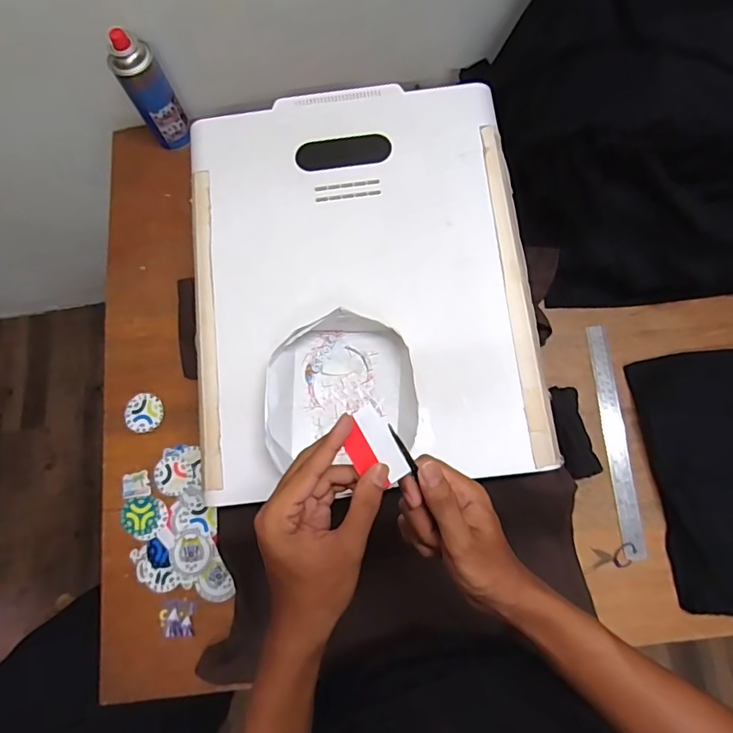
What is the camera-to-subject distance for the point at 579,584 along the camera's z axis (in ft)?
2.164

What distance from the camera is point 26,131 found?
1776 millimetres

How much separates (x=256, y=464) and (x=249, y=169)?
37.5cm

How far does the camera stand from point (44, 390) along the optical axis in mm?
1659

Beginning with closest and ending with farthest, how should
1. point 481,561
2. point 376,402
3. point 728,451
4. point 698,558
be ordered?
1. point 481,561
2. point 376,402
3. point 698,558
4. point 728,451

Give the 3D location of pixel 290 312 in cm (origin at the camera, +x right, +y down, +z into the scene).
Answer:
(-9.3, -6.6, 61.1)

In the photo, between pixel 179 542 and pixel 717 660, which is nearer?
pixel 179 542

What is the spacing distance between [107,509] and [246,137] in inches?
21.77

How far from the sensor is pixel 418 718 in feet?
1.297

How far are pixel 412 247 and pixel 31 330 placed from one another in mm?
1618

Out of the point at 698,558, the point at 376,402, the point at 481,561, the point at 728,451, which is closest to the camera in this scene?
the point at 481,561

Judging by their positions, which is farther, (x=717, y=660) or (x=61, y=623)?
(x=61, y=623)

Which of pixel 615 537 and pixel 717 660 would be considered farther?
pixel 717 660

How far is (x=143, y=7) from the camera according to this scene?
75.4 cm

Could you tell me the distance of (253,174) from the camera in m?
0.644

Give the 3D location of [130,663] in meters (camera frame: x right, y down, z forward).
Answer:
(-0.314, 0.395, 0.663)

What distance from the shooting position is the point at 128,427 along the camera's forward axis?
2.430ft

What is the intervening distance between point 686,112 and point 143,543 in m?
0.850

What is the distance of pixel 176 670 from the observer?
2.164ft

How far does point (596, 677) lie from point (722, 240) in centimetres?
53.9

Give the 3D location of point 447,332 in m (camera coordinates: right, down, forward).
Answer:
(0.095, -0.040, 0.582)

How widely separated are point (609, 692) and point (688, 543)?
0.385 meters

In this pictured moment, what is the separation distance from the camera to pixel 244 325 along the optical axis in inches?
23.87
